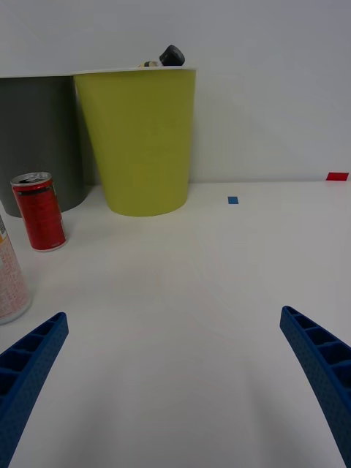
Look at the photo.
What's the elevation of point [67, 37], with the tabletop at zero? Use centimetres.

Measured up from the tabletop, point [67, 37] is at 28.7 centimetres.

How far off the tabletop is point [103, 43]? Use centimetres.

Measured up from the tabletop, point [103, 43] is at 27.6 centimetres.

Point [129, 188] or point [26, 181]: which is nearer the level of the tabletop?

The one that's lower is point [129, 188].

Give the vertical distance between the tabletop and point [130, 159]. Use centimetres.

Measured up from the tabletop, point [130, 159] is at 10.3 centimetres.

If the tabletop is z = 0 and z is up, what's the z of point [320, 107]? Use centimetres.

Point [320, 107] is 15.3 centimetres above the tabletop.

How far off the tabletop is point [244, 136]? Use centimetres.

Measured up from the tabletop, point [244, 136] is at 10.0 centimetres.

